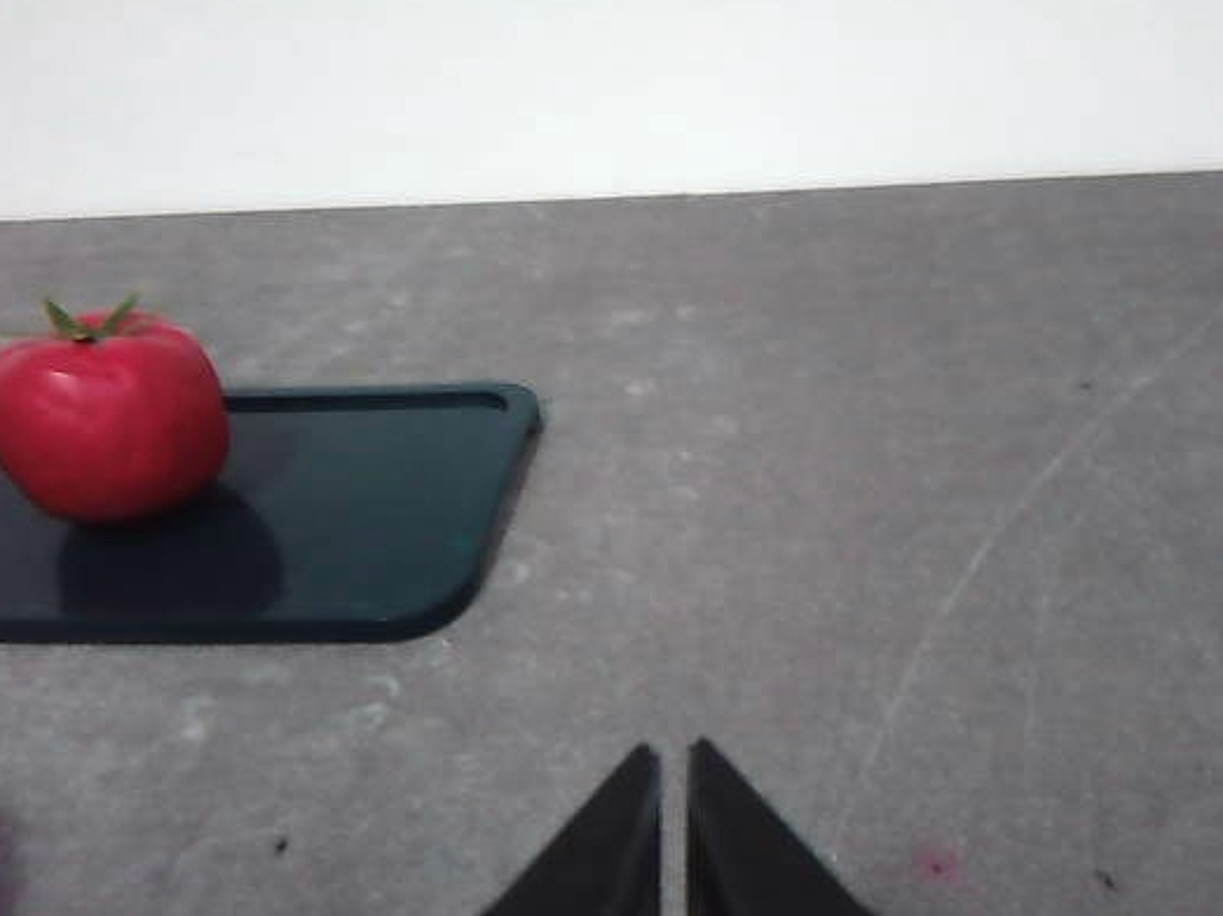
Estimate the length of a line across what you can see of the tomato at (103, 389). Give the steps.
Actual size ≈ 7.6 cm
Edge pixels: (99, 312), (111, 520)
Apparent size = √((111 - 99)² + (520 - 312)²) = 208 px
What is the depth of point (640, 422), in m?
0.43
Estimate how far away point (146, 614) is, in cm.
33.3
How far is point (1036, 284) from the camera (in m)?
0.53
